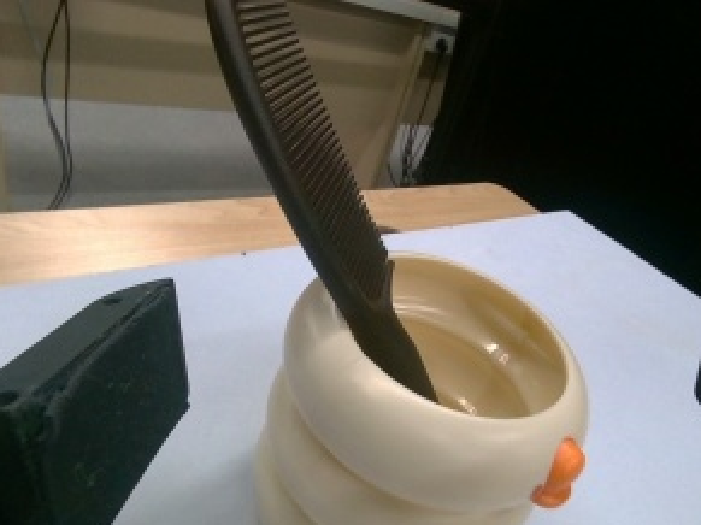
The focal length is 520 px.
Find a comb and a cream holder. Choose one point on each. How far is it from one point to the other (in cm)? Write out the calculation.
Comb: pixel (311, 181), depth ≈ 13.5 cm
Cream holder: pixel (417, 470), depth ≈ 13.7 cm
Difference across the image ≈ 8.0 cm
Depth difference = 13.7 − 13.5 = 0.2 cm
Total distance = √(difference across the image² + depth difference²) = √(8.0² + 0.2²) = 8.0 cm
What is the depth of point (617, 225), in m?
1.217
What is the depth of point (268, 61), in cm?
12.7
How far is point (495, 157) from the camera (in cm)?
145.5
